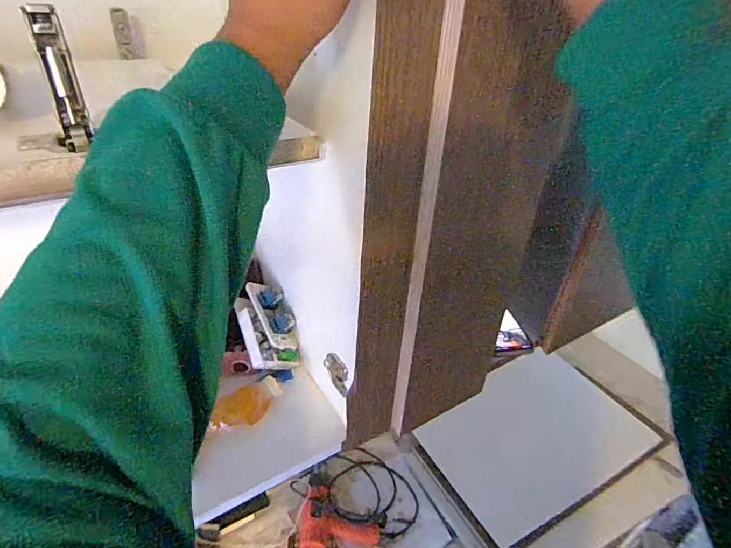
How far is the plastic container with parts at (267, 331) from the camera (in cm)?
64.3
